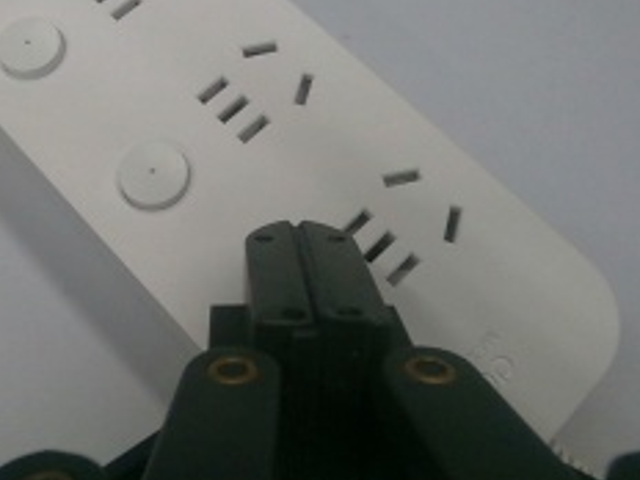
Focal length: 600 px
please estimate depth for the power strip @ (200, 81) 5.0 in
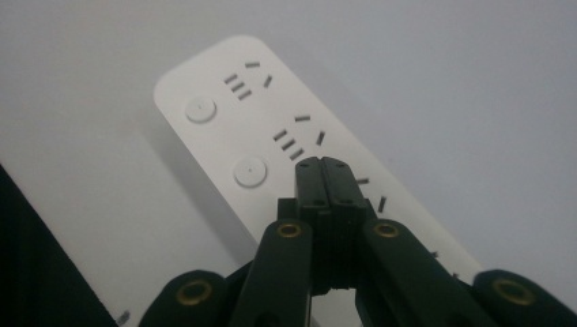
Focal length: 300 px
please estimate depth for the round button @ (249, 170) 5.3 in
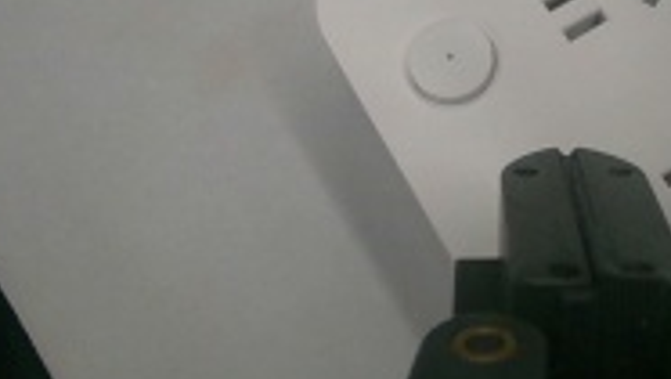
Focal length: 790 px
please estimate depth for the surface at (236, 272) 6.4 in
